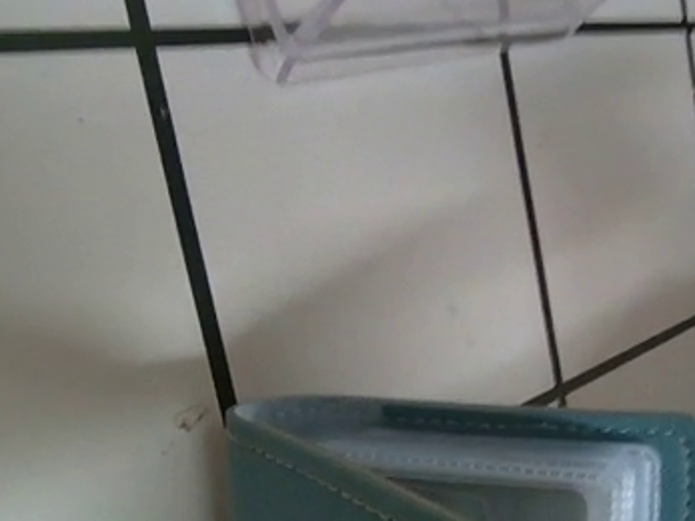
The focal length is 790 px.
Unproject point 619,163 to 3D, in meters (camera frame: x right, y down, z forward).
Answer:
(0.085, -0.030, 0.241)

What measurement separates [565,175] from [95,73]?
0.133m

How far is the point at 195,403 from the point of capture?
15.2 cm

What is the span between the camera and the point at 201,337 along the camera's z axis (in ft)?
0.506

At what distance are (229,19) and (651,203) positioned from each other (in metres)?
0.154

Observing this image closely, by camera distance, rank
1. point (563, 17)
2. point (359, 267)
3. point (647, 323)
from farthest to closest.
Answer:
point (647, 323)
point (563, 17)
point (359, 267)

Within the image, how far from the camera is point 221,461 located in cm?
15.5

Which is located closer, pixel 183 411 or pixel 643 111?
pixel 183 411

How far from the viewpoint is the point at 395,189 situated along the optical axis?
0.186 m

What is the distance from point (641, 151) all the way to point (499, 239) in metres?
0.076

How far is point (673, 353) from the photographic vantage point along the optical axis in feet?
0.842

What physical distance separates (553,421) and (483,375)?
76mm

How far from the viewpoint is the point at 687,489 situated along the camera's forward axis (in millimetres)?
124

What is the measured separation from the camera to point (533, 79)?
218mm

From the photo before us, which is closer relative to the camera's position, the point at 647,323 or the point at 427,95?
the point at 427,95

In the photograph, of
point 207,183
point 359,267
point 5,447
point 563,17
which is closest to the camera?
point 5,447

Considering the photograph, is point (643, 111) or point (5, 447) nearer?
point (5, 447)

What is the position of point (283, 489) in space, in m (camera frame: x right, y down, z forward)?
(-0.010, 0.036, 0.123)

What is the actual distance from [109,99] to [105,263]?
2.9 cm

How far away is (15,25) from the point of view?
13.8 cm

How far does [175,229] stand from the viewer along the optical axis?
152 millimetres

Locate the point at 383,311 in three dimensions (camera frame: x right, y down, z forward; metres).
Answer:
(0.008, 0.012, 0.181)

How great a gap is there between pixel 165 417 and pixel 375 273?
5.8 centimetres
